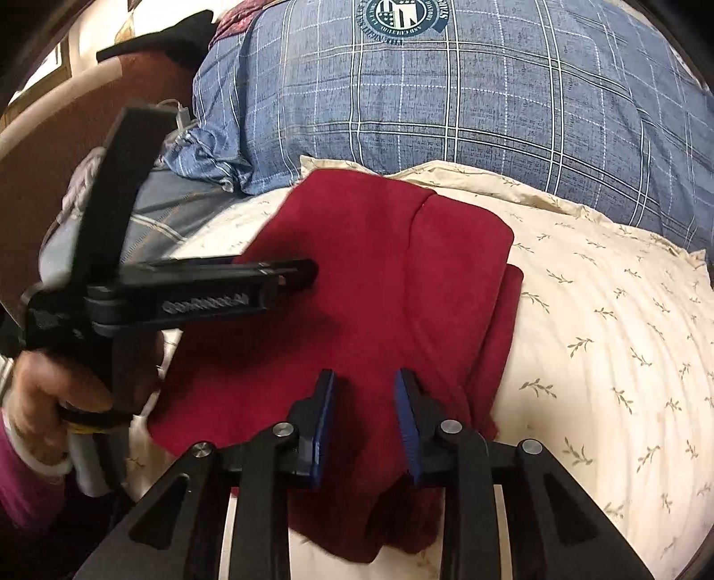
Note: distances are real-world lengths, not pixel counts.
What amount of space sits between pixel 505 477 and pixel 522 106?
1.366 ft

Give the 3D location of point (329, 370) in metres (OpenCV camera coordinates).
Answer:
(-0.013, 0.028, 0.112)

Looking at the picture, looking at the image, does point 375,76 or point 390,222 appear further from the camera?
point 375,76

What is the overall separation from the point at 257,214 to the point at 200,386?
288mm

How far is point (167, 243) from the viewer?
0.38 m

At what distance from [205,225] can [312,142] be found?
9.19 inches

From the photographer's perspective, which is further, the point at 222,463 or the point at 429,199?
the point at 429,199

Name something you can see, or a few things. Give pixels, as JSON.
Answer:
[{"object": "pillow", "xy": [603, 334]}]

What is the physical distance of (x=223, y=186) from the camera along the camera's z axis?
0.46 metres

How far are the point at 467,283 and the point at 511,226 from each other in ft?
0.59

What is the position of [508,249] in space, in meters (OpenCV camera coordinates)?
(0.095, -0.035, 0.157)

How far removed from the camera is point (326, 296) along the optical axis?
0.15 m

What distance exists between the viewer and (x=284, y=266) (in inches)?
5.74

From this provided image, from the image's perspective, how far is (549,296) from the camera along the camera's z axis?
0.18 meters

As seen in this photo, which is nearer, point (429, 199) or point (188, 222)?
point (429, 199)

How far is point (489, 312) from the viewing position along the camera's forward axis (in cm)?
13.5

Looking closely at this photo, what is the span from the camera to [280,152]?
434 millimetres

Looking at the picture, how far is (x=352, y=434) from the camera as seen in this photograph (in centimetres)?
10.2
